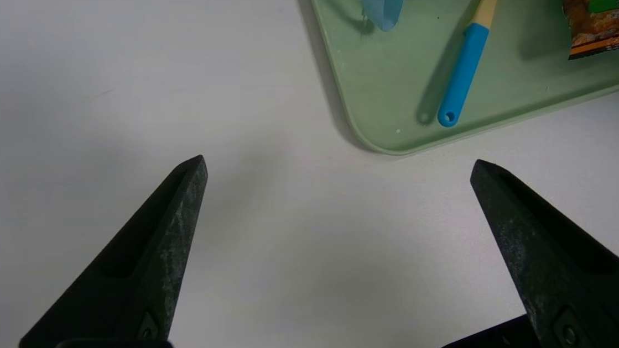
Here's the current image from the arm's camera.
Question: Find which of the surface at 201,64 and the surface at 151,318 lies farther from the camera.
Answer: the surface at 201,64

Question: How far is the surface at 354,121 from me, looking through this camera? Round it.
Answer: 9 inches

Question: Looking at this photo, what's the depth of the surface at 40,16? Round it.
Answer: 9 inches

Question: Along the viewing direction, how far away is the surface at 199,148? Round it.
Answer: 9 inches

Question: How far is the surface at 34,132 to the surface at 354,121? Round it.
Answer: 8 inches

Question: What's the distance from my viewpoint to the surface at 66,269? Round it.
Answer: 9 inches

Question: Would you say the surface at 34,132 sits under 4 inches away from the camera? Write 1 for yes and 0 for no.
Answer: 0

